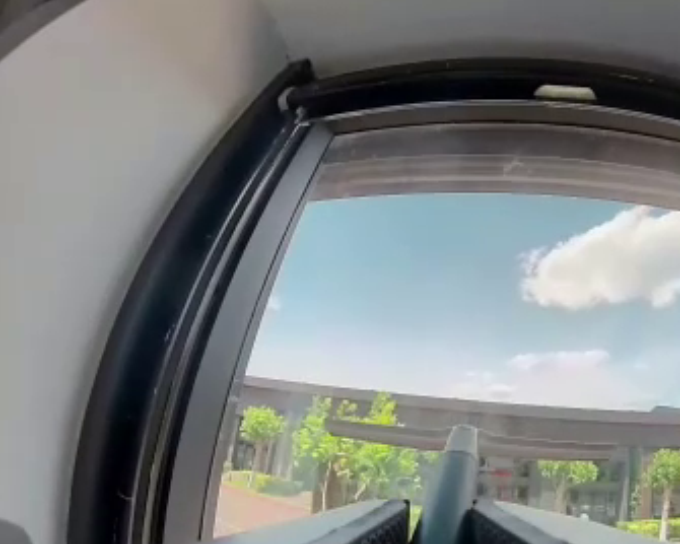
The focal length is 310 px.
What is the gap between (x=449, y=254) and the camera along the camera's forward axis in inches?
13.93

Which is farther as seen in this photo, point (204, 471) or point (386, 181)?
point (386, 181)

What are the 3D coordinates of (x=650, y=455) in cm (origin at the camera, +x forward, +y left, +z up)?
(14.3, -26.6, -15.1)

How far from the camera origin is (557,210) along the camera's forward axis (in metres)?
0.328

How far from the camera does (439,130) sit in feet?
1.641

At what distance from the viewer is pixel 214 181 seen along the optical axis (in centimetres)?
41.8

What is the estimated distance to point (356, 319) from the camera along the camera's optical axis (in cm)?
35.7

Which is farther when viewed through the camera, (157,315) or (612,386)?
(157,315)

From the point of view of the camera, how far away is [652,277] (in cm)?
22.8

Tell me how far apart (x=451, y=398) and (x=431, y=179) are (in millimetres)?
317

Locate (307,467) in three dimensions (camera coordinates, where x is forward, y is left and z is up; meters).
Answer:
(0.284, 0.044, -0.197)

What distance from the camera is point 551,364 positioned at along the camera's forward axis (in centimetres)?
23.3

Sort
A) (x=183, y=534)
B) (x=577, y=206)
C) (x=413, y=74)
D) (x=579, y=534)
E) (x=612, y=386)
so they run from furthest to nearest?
(x=413, y=74) > (x=577, y=206) > (x=183, y=534) > (x=612, y=386) > (x=579, y=534)

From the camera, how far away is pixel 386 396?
0.291 m

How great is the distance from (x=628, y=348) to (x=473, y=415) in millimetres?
174

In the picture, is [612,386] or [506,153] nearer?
[612,386]

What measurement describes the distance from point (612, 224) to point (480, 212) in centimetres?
16.9

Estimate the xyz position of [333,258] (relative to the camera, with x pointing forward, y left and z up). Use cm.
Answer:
(42.5, 0.8, 1.8)

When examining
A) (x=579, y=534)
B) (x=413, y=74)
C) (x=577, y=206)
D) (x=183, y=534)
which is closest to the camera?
(x=579, y=534)

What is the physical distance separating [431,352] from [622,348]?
0.199 meters

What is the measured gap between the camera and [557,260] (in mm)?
290

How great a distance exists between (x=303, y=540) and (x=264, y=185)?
0.431 m

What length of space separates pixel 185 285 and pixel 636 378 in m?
0.478
